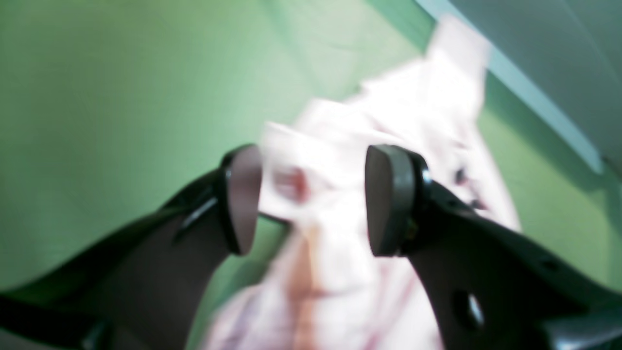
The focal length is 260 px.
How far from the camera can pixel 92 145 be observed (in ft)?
0.524

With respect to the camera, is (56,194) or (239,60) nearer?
(56,194)

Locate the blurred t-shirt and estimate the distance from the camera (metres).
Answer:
(339,146), 0.234 metres

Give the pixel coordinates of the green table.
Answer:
(97, 97)

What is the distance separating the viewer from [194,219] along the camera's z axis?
73mm

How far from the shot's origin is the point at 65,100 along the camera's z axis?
16.0 cm

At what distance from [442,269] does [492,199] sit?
0.907 ft

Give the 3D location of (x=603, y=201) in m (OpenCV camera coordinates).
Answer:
(0.464, 0.039, 0.417)

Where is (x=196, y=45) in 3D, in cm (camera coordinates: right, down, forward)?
(-9.4, -10.3, 20.5)

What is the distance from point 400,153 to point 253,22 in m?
0.213

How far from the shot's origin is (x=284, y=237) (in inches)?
7.56

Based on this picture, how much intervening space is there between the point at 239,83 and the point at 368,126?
123 millimetres

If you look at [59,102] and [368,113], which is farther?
[368,113]

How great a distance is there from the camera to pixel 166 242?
0.207 feet

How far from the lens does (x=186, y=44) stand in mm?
202

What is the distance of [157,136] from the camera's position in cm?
17.6

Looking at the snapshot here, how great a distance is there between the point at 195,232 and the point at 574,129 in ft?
2.019

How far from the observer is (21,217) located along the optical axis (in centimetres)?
13.8

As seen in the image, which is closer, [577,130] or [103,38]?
[103,38]
